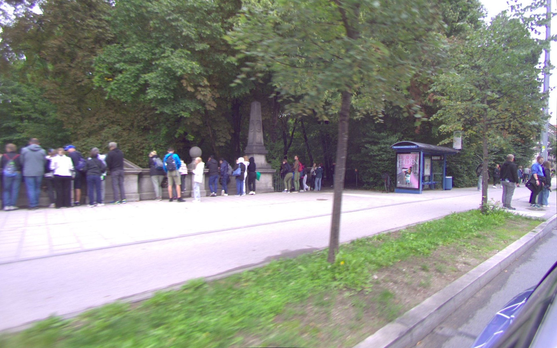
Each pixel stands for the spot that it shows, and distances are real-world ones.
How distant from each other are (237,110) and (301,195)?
7235 mm

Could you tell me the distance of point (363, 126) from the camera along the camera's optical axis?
17.7 m

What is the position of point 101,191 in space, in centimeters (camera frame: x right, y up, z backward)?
(-528, -62, -876)

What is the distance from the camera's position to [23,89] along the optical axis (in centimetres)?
3594

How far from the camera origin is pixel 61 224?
6243mm

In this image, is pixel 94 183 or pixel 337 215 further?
pixel 94 183

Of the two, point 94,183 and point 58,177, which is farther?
point 94,183

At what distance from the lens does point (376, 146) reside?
54.2 ft

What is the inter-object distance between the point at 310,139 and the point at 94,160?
17478 mm

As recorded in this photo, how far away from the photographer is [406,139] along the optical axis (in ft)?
55.8

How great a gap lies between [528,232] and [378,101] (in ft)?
16.3

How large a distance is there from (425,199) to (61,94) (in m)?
18.3

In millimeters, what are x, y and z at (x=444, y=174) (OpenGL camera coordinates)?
(12449, -278, -21153)

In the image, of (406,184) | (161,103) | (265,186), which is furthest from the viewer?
(406,184)

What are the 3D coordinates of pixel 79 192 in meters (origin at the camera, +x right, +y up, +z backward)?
(-5.92, -0.65, -8.75)

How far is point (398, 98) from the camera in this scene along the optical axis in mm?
3147

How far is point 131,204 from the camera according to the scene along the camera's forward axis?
9.01 metres

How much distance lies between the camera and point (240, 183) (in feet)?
38.8

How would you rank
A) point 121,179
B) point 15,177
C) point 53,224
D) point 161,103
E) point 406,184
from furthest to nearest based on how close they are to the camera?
point 406,184 → point 161,103 → point 121,179 → point 15,177 → point 53,224

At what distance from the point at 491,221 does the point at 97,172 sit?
1051cm

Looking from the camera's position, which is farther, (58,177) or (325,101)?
(58,177)

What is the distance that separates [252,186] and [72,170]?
21.8ft

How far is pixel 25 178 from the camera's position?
7.63 metres
